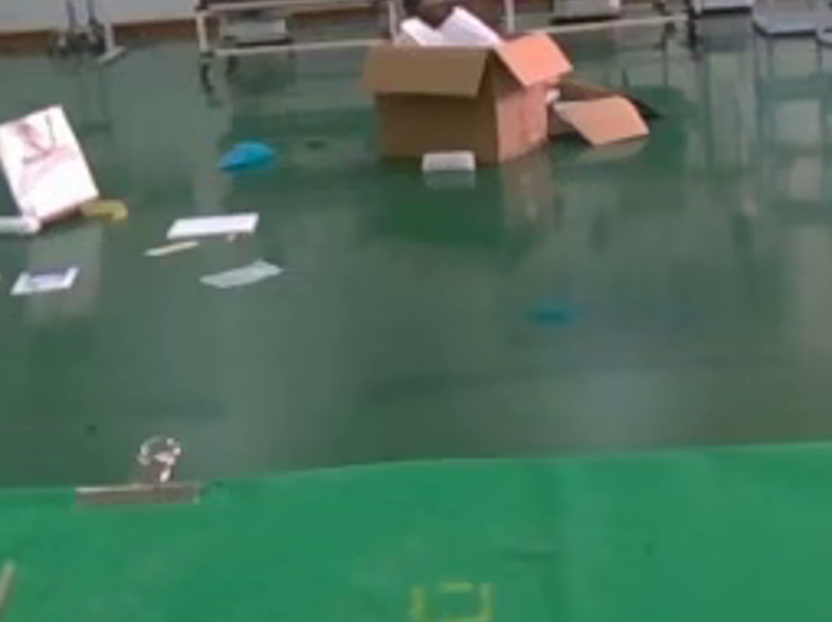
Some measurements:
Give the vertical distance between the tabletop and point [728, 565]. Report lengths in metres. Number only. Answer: 0.000
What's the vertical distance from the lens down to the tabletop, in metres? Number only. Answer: 0.346
